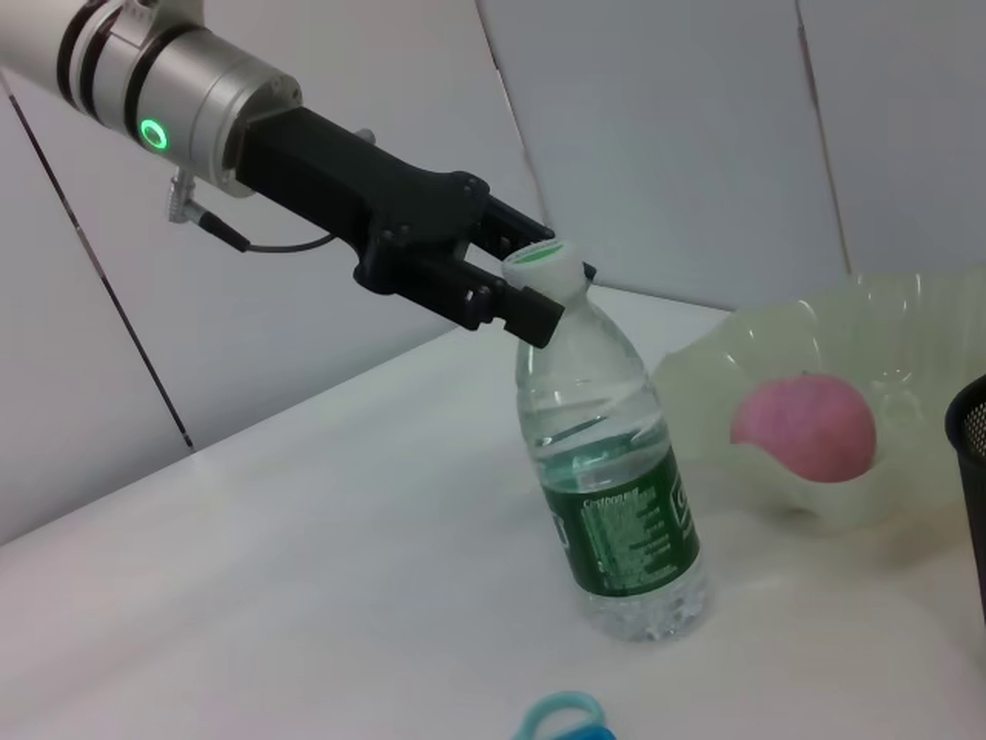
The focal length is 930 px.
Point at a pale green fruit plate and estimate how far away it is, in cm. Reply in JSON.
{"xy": [898, 335], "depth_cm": 54.4}
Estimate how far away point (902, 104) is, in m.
0.517
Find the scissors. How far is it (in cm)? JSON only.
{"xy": [552, 705], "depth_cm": 39.7}
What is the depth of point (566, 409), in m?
0.377
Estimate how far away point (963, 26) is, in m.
0.465
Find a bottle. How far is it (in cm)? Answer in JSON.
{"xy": [593, 427], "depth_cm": 37.6}
